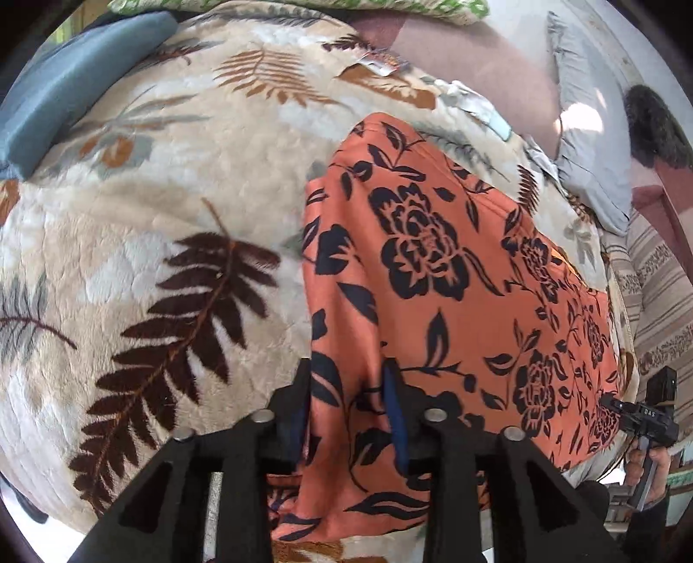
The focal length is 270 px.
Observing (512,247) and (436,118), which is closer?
(512,247)

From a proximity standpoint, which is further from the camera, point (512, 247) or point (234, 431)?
point (512, 247)

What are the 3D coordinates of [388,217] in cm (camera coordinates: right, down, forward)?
(2.4, -4.6, 14.4)

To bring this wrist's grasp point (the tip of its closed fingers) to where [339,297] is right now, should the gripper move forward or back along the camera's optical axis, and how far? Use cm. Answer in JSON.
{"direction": "back", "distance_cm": 2.3}

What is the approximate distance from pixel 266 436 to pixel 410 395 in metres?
0.05

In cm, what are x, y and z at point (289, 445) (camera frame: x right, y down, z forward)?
(-1.6, 4.3, 6.7)

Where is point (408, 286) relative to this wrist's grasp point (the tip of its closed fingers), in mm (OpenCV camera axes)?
(33, -41, 5)

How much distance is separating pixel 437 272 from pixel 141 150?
0.738ft

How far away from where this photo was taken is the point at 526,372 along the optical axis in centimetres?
15.7

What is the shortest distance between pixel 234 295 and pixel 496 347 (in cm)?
16.0

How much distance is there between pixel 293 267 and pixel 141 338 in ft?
0.30

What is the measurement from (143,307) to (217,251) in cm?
5.1

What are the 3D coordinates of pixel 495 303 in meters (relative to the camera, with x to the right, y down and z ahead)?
(0.102, 0.004, 0.161)

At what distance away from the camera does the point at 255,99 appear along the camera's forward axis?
18.6 cm

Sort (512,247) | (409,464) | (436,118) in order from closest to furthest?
1. (409,464)
2. (512,247)
3. (436,118)

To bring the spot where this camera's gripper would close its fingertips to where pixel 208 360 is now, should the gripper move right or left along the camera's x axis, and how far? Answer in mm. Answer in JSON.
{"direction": "left", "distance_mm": 67}

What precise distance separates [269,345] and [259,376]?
17 mm

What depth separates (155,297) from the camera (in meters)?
0.11

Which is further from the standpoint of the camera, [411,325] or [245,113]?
[245,113]

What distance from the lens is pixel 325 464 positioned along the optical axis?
0.250 feet

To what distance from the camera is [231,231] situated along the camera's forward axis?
14.2cm

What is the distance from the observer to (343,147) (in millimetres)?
167

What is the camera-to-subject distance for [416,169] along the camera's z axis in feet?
0.56

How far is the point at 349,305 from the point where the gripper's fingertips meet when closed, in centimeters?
3.9

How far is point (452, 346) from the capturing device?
0.14 meters

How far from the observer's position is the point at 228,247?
0.13 meters

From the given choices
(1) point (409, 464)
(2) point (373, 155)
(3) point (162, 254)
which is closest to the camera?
(1) point (409, 464)
